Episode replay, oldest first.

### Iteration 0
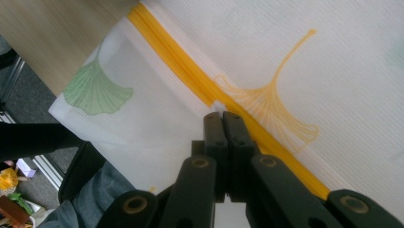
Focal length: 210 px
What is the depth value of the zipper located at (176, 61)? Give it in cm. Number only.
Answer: 11.6
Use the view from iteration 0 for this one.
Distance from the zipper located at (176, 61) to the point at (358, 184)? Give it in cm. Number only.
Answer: 11.3

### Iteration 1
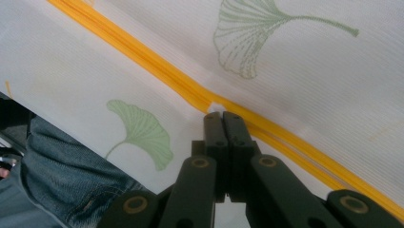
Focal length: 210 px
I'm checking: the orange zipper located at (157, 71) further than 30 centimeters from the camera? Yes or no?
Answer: No.
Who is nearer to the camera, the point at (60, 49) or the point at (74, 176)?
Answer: point at (60, 49)
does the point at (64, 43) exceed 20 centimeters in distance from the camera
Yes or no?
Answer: No.
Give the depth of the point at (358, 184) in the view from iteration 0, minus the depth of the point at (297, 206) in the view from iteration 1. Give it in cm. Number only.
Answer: 5.0
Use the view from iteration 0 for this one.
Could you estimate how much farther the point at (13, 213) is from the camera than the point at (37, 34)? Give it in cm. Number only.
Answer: 76.0
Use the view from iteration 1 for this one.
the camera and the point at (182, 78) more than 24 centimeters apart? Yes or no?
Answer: No.
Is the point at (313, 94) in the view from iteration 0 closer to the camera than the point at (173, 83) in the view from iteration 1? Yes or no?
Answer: Yes.
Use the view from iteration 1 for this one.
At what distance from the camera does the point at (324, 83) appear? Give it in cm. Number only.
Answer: 10.7
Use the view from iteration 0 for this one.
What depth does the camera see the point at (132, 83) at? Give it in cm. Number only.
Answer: 11.6
